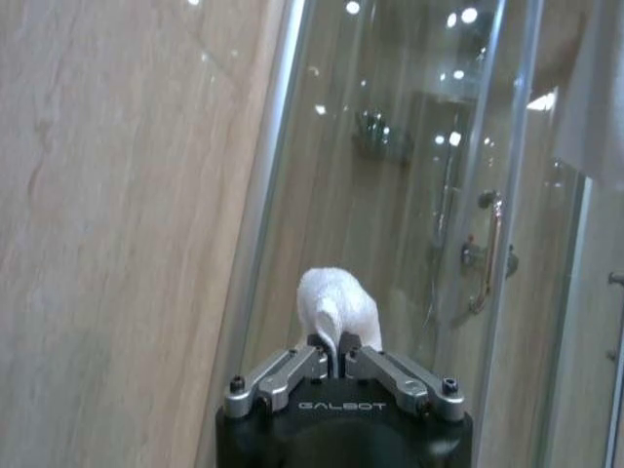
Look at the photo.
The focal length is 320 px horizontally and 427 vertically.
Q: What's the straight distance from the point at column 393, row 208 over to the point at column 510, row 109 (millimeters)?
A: 225
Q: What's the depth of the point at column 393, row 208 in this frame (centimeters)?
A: 60
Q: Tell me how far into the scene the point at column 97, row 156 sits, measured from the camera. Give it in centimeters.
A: 34
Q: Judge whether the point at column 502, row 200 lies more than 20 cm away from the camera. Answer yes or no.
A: Yes.
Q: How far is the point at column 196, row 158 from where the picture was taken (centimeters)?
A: 47
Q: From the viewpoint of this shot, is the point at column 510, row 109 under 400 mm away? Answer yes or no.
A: No.
